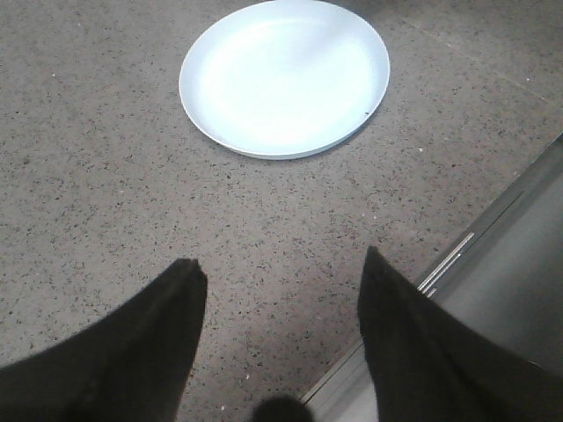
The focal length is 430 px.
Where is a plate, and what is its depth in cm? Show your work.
Pixel: (284, 78)
Edges: (179, 79), (388, 79)
Apparent size = 388 - 179 = 209 px
True size ≈ 18.1 cm
Depth = focal length · true size / apparent size = 430 · 18.1 / 209 = 37.2 cm
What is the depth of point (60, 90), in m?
0.42
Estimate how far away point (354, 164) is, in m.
0.34
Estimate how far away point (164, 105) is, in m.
0.40
